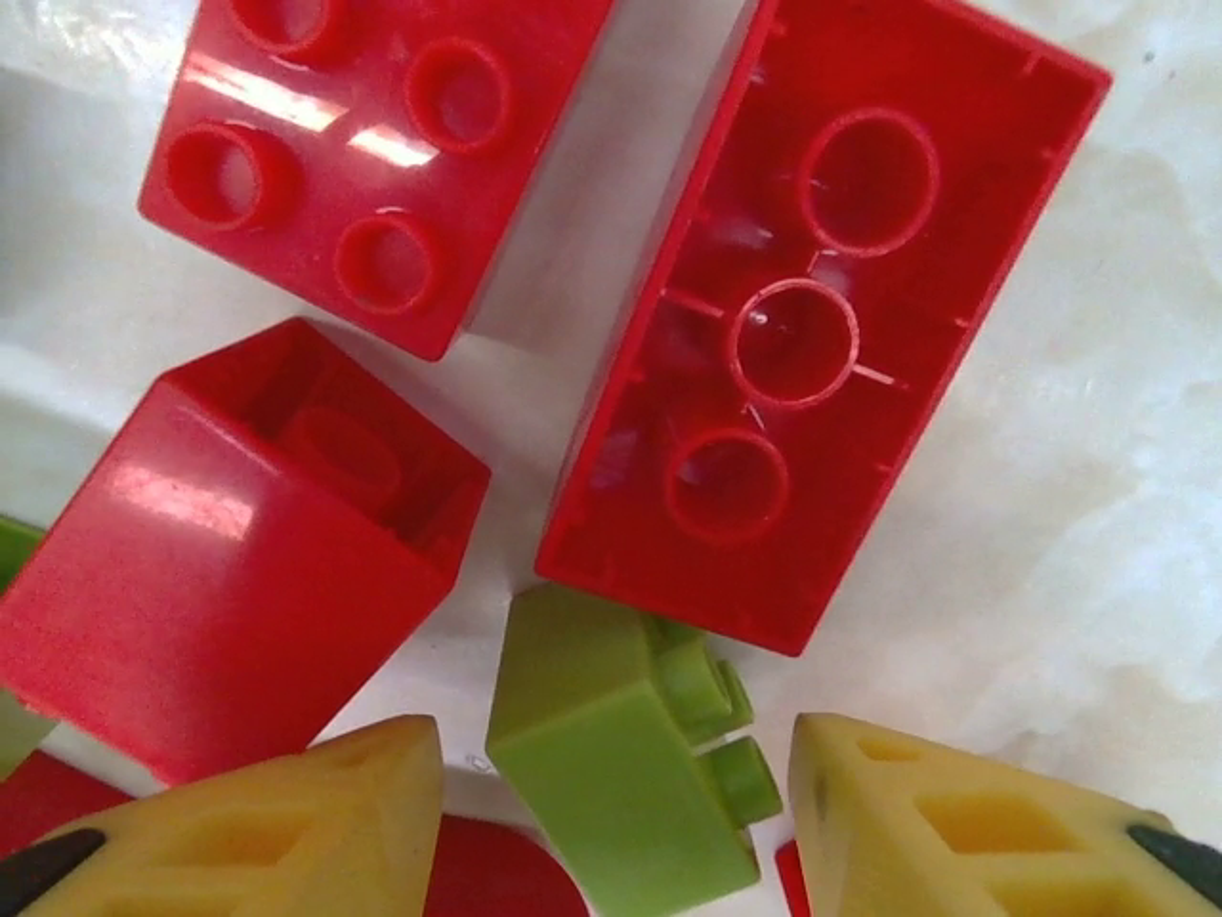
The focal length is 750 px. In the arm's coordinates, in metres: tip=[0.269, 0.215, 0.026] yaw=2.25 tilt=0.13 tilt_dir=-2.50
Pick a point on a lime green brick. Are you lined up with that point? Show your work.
Lime green brick: at (613, 705)
Going straight down, the gripper lands at: (616, 750)
Gap right in the image ≈ 0.000 m
Gap up in the image ≈ 0.016 m
Image right, in the arm's axes = (cos(yaw), sin(yaw)) = (cos(2.25), sin(2.25)) = (-0.628, 0.778)
Image up, in the arm's axes = (-sin(yaw), cos(yaw)) = (-0.778, -0.628)
Move = gap right * image right + gap up * image up = 0.000 * (-0.628, 0.778) + 0.016 * (-0.778, -0.628) = (-0.012, -0.010) m
Target = tip + move = (0.269, 0.215) + (-0.012, -0.010) = (0.257, 0.205) m
Length of the move = sqrt((-0.012)^2 + (-0.010)^2) = 0.016 m
Lined up (within 0.02 m)? 0.016 < 0.02, so yes
